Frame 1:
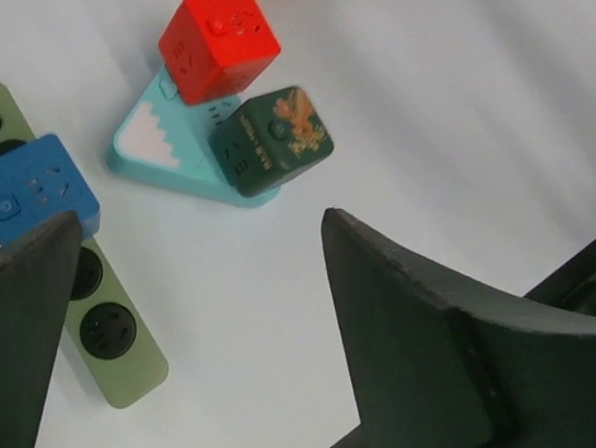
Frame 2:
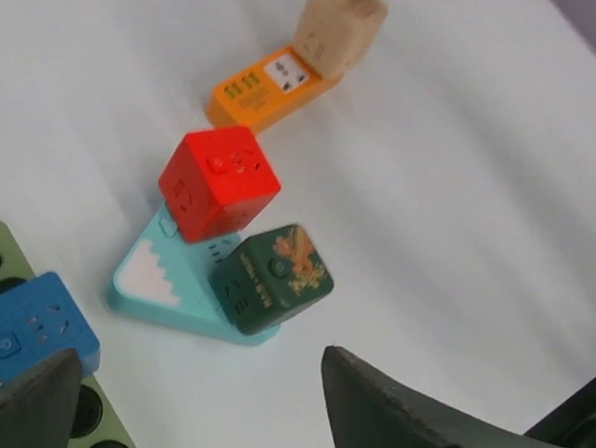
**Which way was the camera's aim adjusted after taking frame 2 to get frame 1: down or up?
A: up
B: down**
B

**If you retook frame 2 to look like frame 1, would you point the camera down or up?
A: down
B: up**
A

